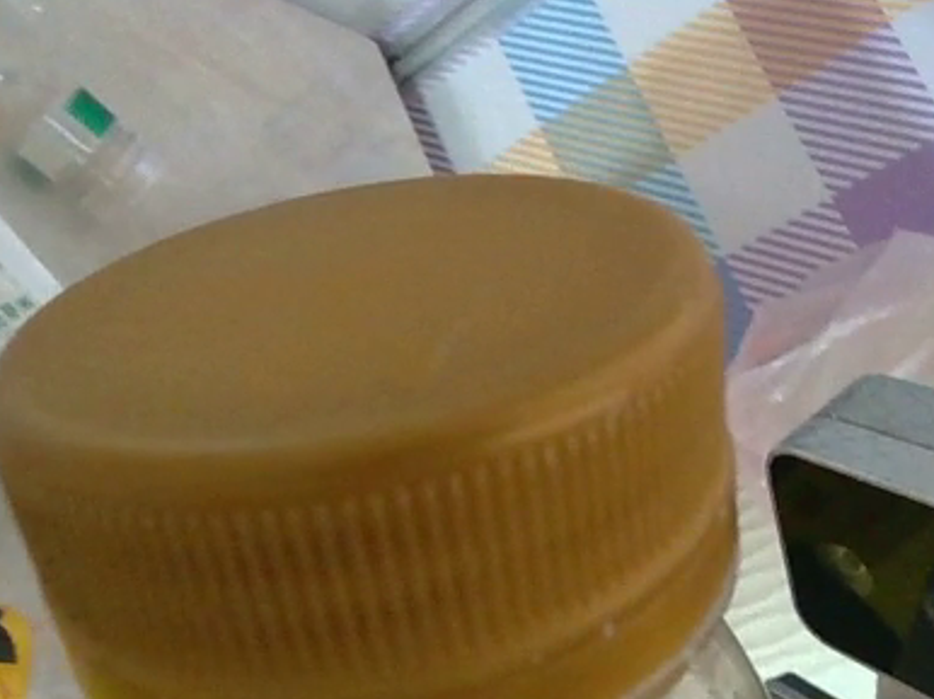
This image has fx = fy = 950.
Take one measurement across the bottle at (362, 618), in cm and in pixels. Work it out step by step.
Physical size ≈ 4.4 cm
Opposite edges: (77, 669), (734, 553)
Size in pixels = √((734 - 77)² + (669 - 553)²) = 667 px
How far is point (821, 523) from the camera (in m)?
0.142
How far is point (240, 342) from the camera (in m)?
0.061
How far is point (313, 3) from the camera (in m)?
0.728
